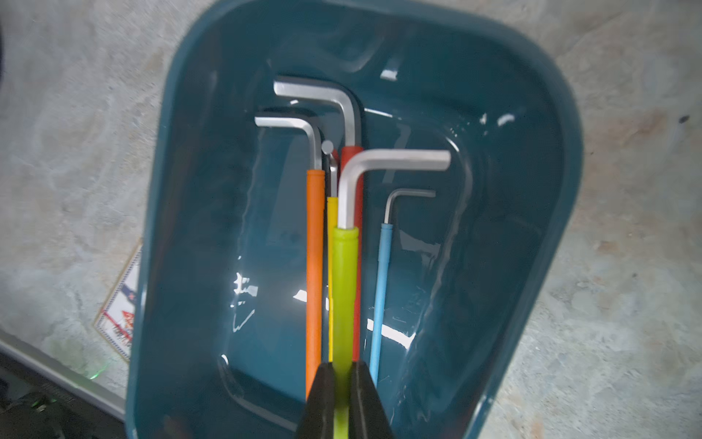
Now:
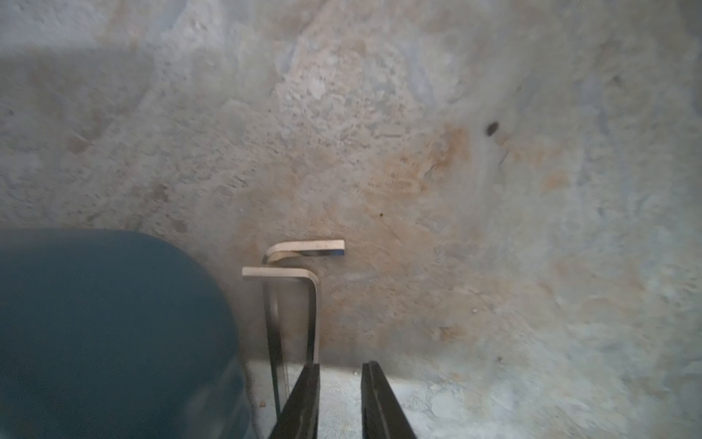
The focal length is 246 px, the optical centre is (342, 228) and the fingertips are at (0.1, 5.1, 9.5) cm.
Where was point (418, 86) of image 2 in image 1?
[647, 82]
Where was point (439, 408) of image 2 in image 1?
[577, 302]
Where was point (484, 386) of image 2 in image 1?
[616, 293]
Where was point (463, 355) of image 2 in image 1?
[610, 265]
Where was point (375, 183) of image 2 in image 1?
[596, 132]
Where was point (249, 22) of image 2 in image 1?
[558, 17]
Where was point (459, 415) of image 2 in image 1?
[590, 310]
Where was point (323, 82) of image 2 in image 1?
[589, 62]
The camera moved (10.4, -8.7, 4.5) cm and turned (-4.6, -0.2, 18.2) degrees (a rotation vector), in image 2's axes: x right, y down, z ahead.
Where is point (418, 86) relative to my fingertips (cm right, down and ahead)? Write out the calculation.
In image 1: (647, 82)
Lens distortion: small
With the camera's turn undone = (647, 82) rotated by (4.6, 0.2, -18.2) degrees = (602, -44)
Disparity in x = 602 − 418 = 184 px
Pixels from centre = 602 − 342 = 260 px
Depth = (focal length × move right − pixels from centre × move ahead) / disparity = (246 × 10.4 − 260 × 4.5) / 184 = (2558.4 − 1170) / 184 = 1388.4 / 184 = 7.5 cm
Right of the camera ≈ 2.3 cm
Down from the camera ≈ -4.1 cm
Offset = (right, down, depth) − fingertips = (2.3, -4.1, 7.5) − (0.1, 5.1, 9.5) = (2.2, -9.2, -2.0) cm
Between the fingers? no
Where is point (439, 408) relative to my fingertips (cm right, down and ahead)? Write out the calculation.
In image 1: (577, 302)
Lens distortion: small
With the camera's turn undone = (577, 302) rotated by (4.6, 0.2, -18.2) degrees = (585, 205)
Disparity in y = 205 − 408 = -203 px
Pixels from centre = 205 − 228 = -23 px
Depth = (focal length × move down − pixels from centre × move ahead) / disparity = (246 × (-8.7) − (-23) × 4.5) / (-203) = (-2140.2 − (-103.5)) / (-203) = -2036.7 / (-203) = 10.0 cm
Right of the camera ≈ 4.0 cm
Down from the camera ≈ 6.8 cm
Offset = (right, down, depth) − fingertips = (4.0, 6.8, 10.0) − (0.1, 5.1, 9.5) = (3.9, 1.7, 0.5) cm
Between the fingers? maybe
